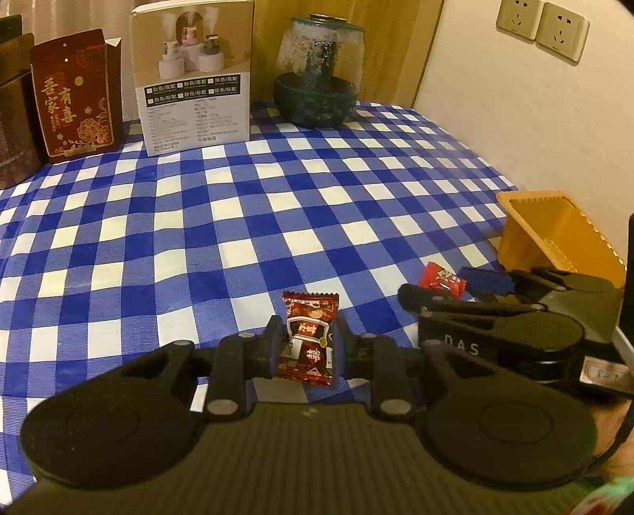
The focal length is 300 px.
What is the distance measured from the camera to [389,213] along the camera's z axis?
0.948 ft

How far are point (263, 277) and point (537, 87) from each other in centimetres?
49.0

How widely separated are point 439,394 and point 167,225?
0.784ft

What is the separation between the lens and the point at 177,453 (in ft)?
0.14

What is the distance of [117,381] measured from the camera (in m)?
0.06

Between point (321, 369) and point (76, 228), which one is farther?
point (76, 228)

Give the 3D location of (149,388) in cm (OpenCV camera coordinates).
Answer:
(-4.0, 3.5, 6.1)

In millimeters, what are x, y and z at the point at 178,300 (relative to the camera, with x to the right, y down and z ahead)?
(-91, 35, 190)

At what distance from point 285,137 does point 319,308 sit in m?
0.28

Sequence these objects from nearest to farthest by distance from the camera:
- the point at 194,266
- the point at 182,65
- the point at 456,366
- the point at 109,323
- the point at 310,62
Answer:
1. the point at 456,366
2. the point at 109,323
3. the point at 194,266
4. the point at 182,65
5. the point at 310,62

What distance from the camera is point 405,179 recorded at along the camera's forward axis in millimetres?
341

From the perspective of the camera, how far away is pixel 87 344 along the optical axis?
151 millimetres

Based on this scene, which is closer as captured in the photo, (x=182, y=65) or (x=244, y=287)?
(x=244, y=287)

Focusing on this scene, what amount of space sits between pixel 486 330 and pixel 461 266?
0.491 feet

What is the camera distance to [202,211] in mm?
254

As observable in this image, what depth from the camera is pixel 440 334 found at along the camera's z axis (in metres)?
0.14

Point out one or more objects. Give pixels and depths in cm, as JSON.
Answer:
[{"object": "dark red candy", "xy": [309, 337], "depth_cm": 14.6}]

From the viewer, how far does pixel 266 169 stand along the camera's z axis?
1.020 ft
